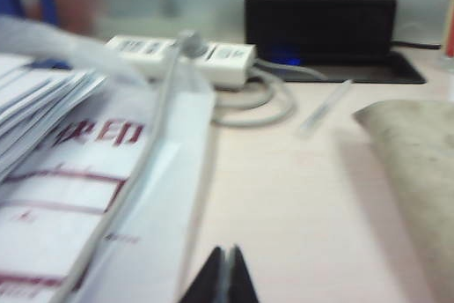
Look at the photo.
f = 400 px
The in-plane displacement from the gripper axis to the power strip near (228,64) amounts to 4.0 centimetres to the left and 12.4 centimetres down.
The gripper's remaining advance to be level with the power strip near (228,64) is 37.6 centimetres.
